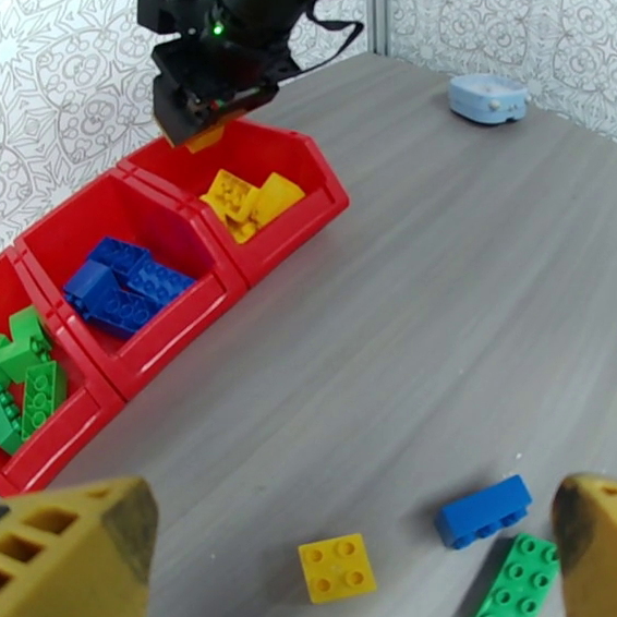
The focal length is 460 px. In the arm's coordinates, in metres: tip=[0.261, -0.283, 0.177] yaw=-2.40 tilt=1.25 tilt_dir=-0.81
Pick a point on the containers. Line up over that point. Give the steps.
Containers: at (165, 343)
Spot straight below the gripper: (360, 582)
Gap right in the picture ≈ -0.127 m
Gap up in the picture ≈ 0.147 m
Picture right, in the arm's axes = (cos(yaw), sin(yaw)) = (cos(-2.40), sin(-2.40)) = (-0.737, -0.675)
Picture up, in the arm's axes = (-sin(yaw), cos(yaw)) = (0.675, -0.737)
Move = gap right · picture right + gap up · picture up = -0.127 · (-0.737, -0.675) + 0.147 · (0.675, -0.737) = (0.193, -0.023) m
Target = tip + move = (0.261, -0.283) + (0.193, -0.023) = (0.454, -0.306) m
Length of the move = √(0.193² + (-0.023)²) = 0.194 m
Already lined up (within 0.02 m)? 0.194 ≥ 0.02, so no
